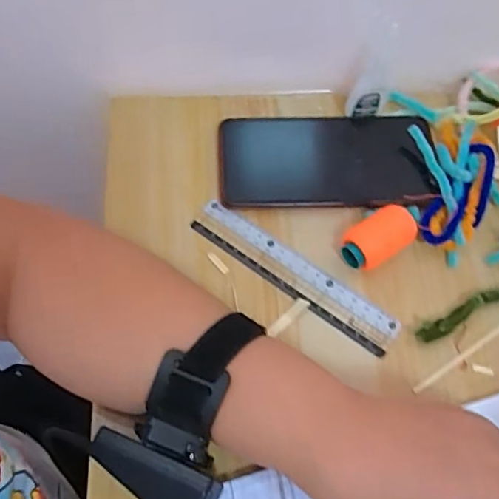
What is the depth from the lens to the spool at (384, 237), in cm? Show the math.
Edges: (343, 259), (412, 215)
Actual size parallel to the image plane ≈ 5.7 cm
Size in pixels = √((412 − 343)² + (259 − 215)²) = 82 px
Focal length ≈ 510 px
Distance = focal length × actual size ÷ size in pixels = 510 × 5.7 ÷ 82 = 35.5 cm
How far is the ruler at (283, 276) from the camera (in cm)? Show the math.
Edges: (203, 210), (391, 341)
Actual size parallel to the image plane ≈ 15.9 cm
Size in pixels = √((391 − 203)² + (341 − 210)²) = 229 px
Distance = focal length × actual size ÷ size in pixels = 510 × 15.9 ÷ 229 = 35.4 cm
